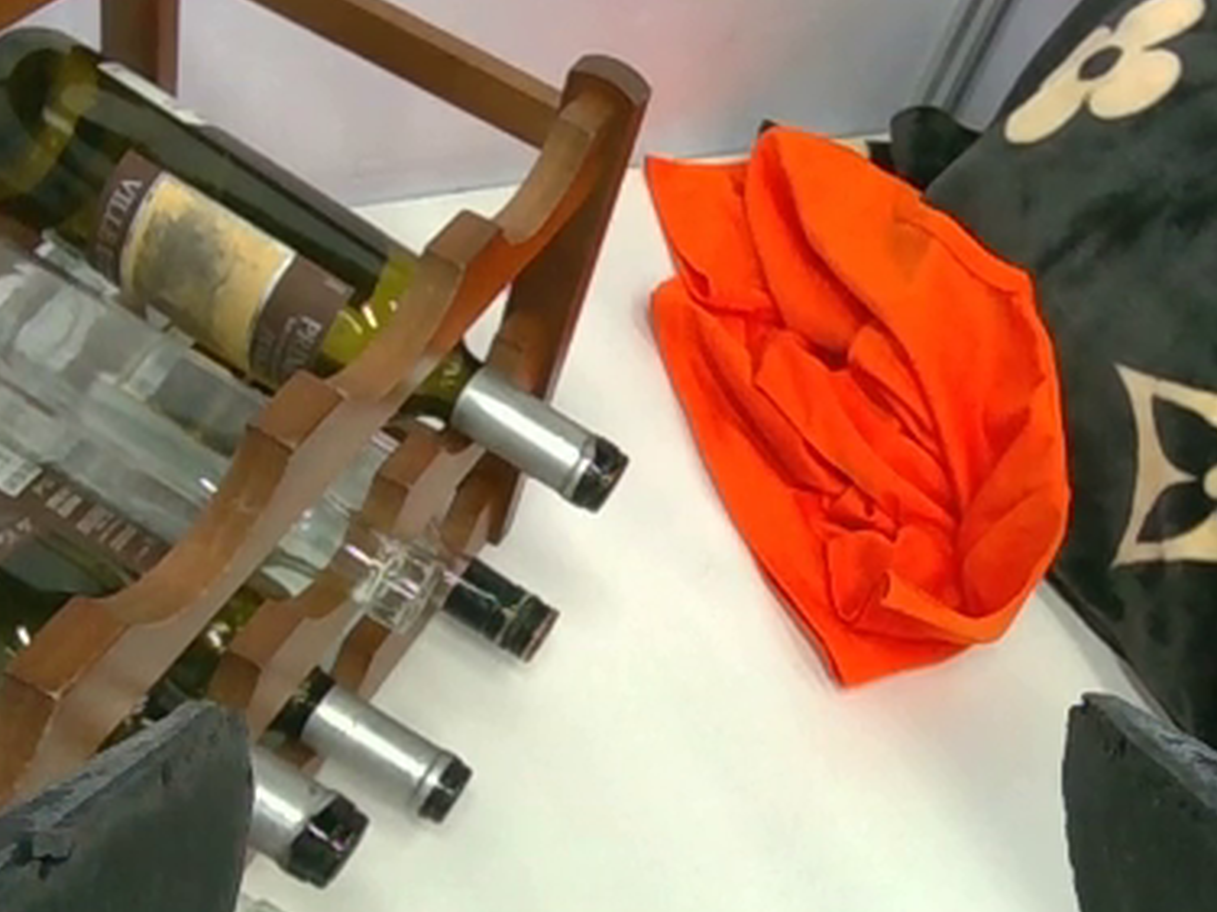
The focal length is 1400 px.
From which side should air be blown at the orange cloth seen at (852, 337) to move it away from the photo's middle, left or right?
left
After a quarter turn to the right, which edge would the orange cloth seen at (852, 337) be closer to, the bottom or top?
bottom
